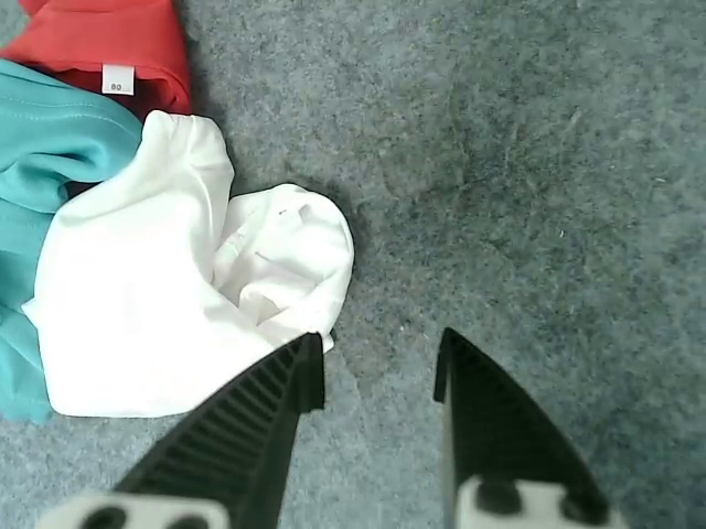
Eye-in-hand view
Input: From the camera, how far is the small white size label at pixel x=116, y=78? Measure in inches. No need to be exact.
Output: 9in.
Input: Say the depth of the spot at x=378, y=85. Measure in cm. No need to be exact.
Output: 22cm.
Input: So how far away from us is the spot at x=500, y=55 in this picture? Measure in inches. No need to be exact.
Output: 8in.
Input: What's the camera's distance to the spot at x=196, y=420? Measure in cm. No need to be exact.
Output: 10cm.
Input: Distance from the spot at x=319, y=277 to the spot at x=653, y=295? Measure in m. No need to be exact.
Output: 0.14m.
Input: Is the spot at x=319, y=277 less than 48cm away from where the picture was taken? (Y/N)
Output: Y.
